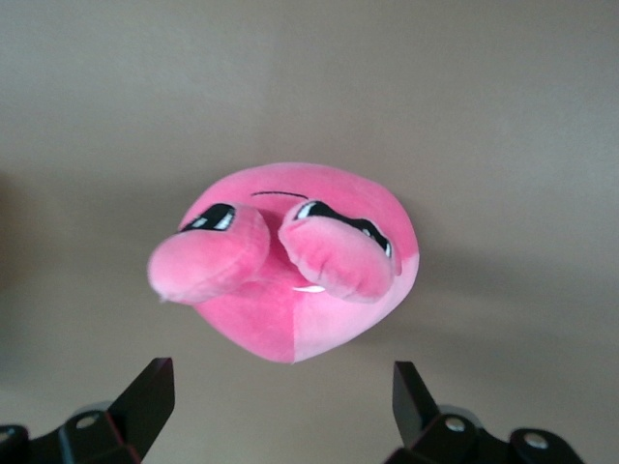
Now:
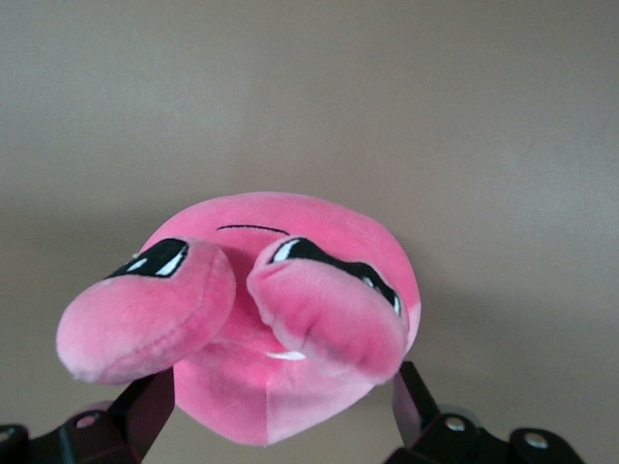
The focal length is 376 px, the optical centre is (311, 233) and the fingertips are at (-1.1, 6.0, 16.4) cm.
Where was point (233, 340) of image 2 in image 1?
[267, 279]
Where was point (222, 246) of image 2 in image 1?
[258, 209]
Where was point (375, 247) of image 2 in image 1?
[379, 208]
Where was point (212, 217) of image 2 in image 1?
[246, 185]
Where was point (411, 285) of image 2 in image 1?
[410, 239]
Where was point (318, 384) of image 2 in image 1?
[332, 311]
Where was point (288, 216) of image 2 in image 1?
[307, 183]
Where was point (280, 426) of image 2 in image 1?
[304, 345]
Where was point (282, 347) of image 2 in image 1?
[304, 281]
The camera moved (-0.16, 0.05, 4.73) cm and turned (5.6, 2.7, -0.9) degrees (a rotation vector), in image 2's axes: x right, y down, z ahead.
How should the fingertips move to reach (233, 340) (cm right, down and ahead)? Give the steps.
Same point in image 1: (267, 279)
Lens distortion: small
With the camera's turn undone = (267, 279) rotated by (-5.6, -2.7, 0.9) degrees = (247, 316)
Parallax in y = 316 - 340 = -24 px
Pixels from centre = 316 - 233 = 83 px
Depth = (focal length · move down - pixels from centre · move ahead) / parallax = (376 · 0.05 - 83 · 4.73) / (-24) = (18.8 - 392.59) / (-24) = -373.79 / (-24) = 15.6 cm
Right of the camera = (x - centre x) · depth / focal length = (233 - 311) · 15.6 / 376 = -3.2 cm
Down from the camera = (y - centre y) · depth / focal length = (340 - 233) · 15.6 / 376 = 4.4 cm
Offset = (right, down, depth) - fingertips = (-3.2, 4.4, 15.6) - (-1.1, 6.0, 16.4) = (-2.1, -1.6, -0.8) cm
Would closing now pinch that exact spot? maybe
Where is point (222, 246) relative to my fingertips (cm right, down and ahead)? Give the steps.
Same point in image 1: (258, 209)
Lens distortion: small
With the camera's turn undone = (258, 209) rotated by (-5.6, -2.7, 0.9) degrees = (240, 245)
Parallax in x = 240 - 222 = 18 px
Pixels from centre = 240 - 311 = -71 px
Depth = (focal length · move right - pixels from centre · move ahead) / parallax = (376 · (-0.16) - (-71) · 4.73) / 18 = (-60.16 - (-335.83)) / 18 = 275.67 / 18 = 15.3 cm
Right of the camera = (x - centre x) · depth / focal length = (222 - 311) · 15.3 / 376 = -3.6 cm
Down from the camera = (y - centre y) · depth / focal length = (246 - 233) · 15.3 / 376 = 0.5 cm
Offset = (right, down, depth) - fingertips = (-3.6, 0.5, 15.3) - (-1.1, 6.0, 16.4) = (-2.5, -5.5, -1.1) cm
Would closing now pinch that exact spot? no
